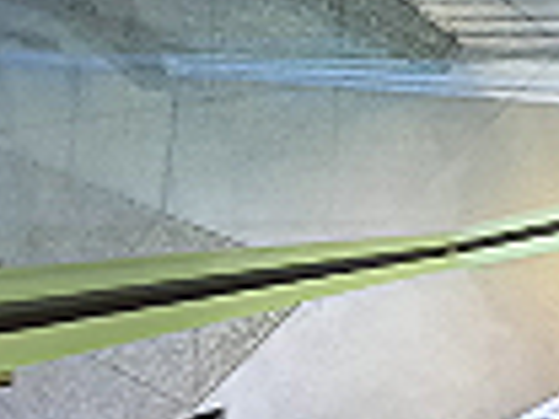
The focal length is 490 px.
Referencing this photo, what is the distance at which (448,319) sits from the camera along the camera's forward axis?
3.477 feet

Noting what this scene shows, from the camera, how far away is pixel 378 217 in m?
1.188

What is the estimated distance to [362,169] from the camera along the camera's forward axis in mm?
1212

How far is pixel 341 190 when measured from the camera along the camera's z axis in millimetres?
1251

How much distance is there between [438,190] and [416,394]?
1.570 ft

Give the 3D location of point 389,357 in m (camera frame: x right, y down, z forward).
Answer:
(0.265, 0.356, 1.153)

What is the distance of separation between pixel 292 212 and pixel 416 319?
0.433 meters

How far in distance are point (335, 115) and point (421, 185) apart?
301 millimetres

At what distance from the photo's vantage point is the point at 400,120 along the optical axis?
3.787ft

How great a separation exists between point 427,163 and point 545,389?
534mm

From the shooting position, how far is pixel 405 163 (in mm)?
1142

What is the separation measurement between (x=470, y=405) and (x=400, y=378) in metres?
0.168

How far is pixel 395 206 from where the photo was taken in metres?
1.162

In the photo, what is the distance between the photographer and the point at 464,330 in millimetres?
1037

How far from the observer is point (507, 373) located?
3.220 feet

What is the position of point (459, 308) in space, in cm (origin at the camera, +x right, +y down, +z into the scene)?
(39.6, 22.0, 104.6)

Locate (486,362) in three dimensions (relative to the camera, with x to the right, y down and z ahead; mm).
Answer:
(442, 328, 1010)
